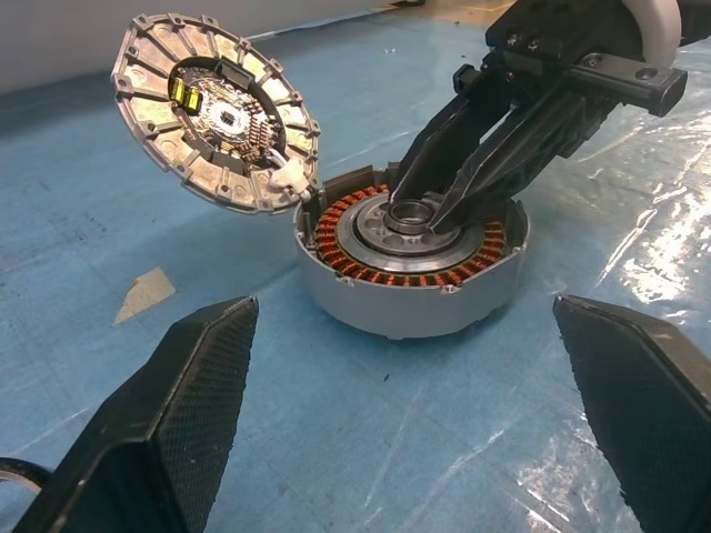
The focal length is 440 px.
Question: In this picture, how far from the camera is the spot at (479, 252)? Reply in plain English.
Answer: Looks like 16.9cm.

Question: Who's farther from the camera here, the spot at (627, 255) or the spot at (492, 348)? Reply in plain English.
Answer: The spot at (627, 255), by depth.

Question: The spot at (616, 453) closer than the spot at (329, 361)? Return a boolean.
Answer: True

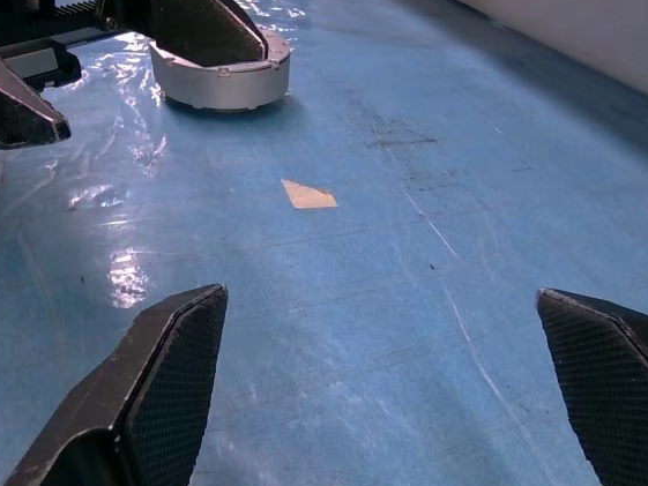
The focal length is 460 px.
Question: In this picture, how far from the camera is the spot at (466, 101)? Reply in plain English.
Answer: Looks like 39.7cm.

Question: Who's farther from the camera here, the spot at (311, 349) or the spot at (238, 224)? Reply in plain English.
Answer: The spot at (238, 224), by depth.

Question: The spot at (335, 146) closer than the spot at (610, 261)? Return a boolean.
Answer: False

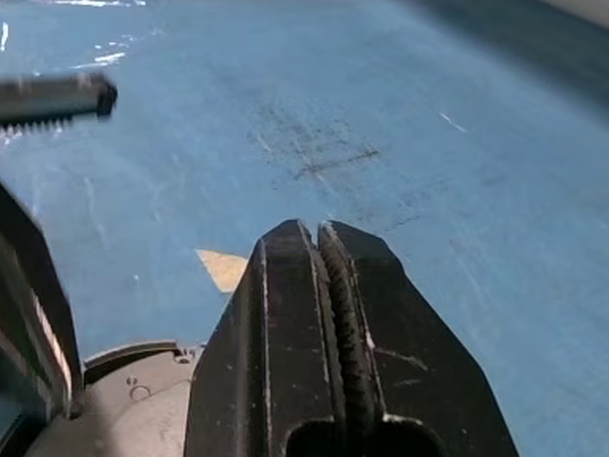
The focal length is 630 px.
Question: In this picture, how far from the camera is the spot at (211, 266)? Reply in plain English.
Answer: Looks like 26.6cm.

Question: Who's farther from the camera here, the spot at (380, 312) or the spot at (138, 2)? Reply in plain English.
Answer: The spot at (138, 2), by depth.

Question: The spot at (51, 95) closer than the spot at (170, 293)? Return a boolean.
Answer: True

